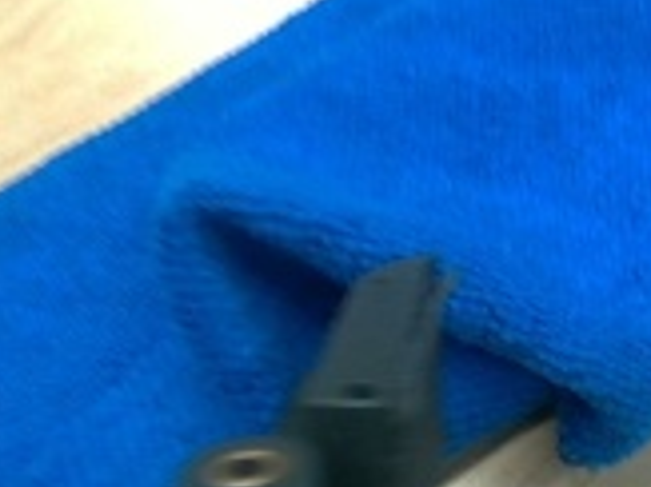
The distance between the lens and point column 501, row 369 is 128 millimetres.
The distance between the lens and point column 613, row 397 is 109 millimetres.
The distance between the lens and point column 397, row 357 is 79 millimetres.
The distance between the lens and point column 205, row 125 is 189 millimetres.
